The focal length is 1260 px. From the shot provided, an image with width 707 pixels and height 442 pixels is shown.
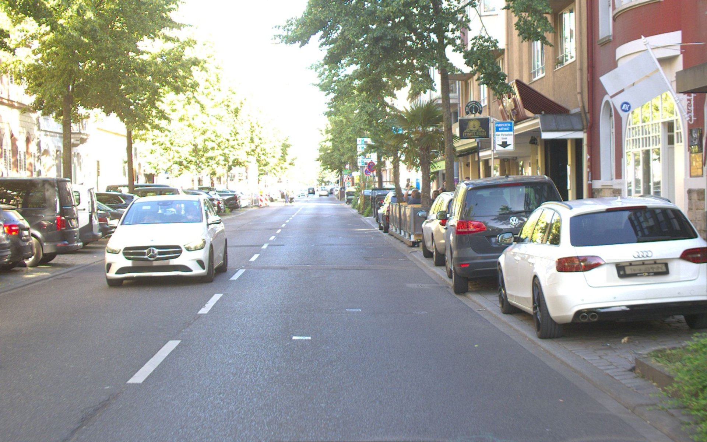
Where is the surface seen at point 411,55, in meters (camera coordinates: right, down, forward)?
(1.46, -3.84, 30.25)

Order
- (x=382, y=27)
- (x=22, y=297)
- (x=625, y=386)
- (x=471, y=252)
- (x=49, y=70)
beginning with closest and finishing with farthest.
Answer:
1. (x=625, y=386)
2. (x=471, y=252)
3. (x=22, y=297)
4. (x=382, y=27)
5. (x=49, y=70)

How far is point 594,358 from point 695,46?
14.4m

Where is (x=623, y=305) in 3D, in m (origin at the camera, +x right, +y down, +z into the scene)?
(2.61, 0.84, 12.08)

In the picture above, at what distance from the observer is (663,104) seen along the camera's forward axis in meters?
27.0

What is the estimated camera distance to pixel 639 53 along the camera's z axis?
2656 cm

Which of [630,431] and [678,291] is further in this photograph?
[678,291]

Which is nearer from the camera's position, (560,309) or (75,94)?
(560,309)

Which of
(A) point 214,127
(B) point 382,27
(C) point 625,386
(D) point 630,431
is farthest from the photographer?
(A) point 214,127

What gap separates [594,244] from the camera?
12300 millimetres

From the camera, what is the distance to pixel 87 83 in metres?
41.1

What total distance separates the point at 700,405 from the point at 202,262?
14457 millimetres

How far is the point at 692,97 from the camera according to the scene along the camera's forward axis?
939 inches

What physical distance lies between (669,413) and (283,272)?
15.3 meters

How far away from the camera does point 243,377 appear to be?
1047 centimetres

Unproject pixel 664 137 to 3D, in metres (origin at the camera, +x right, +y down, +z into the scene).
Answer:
(6.68, -1.68, 26.94)

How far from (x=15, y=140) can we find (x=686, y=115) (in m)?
32.5

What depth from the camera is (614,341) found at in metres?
12.4

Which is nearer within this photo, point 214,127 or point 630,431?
point 630,431

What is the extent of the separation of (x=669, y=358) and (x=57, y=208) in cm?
1940

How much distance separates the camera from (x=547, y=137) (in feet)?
134

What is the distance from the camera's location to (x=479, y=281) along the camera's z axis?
61.0ft

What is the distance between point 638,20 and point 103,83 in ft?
64.8
